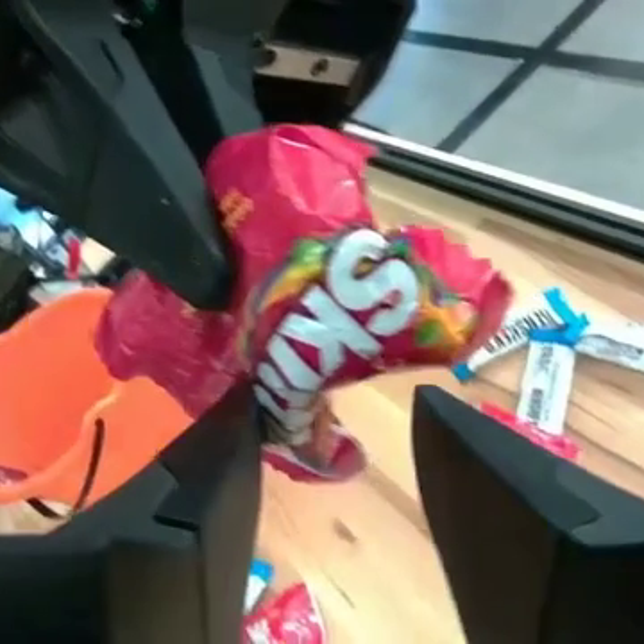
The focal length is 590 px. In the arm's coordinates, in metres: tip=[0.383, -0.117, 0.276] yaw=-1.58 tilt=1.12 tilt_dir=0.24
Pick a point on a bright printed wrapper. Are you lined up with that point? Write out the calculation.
Bright printed wrapper: pixel (362, 301)
Spot straight below the gripper: (354, 418)
Gap right in the image ≈ 0.013 m
Gap up in the image ≈ 0.002 m
Image right, in the arm's axes = (cos(yaw), sin(yaw)) = (cos(-1.58), sin(-1.58)) = (-0.009, -1.000)
Image up, in the arm's axes = (-sin(yaw), cos(yaw)) = (1.000, -0.009)
Move = gap right * image right + gap up * image up = 0.013 * (-0.009, -1.000) + 0.002 * (1.000, -0.009) = (0.002, -0.013) m
New position = tip + move = (0.383, -0.117) + (0.002, -0.013) = (0.385, -0.130) m
Distance to move = sqrt(0.002^2 + (-0.013)^2) = 0.013 m
Lined up (within 0.02 m)? 0.013 < 0.02, so yes
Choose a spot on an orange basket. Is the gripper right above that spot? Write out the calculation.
Orange basket: pixel (63, 426)
Spot straight below the gripper: (354, 418)
Gap right in the image ≈ -0.347 m
Gap up in the image ≈ 0.195 m
Image right, in the arm's axes = (cos(yaw), sin(yaw)) = (cos(-1.58), sin(-1.58)) = (-0.009, -1.000)
Image up, in the arm's axes = (-sin(yaw), cos(yaw)) = (1.000, -0.009)
Move = gap right * image right + gap up * image up = -0.347 * (-0.009, -1.000) + 0.195 * (1.000, -0.009) = (0.198, 0.345) m
New position = tip + move = (0.383, -0.117) + (0.198, 0.345) = (0.581, 0.228) m
Distance to move = sqrt(0.198^2 + 0.345^2) = 0.398 m
Lined up (within 0.02 m)? 0.398 >= 0.02, so no
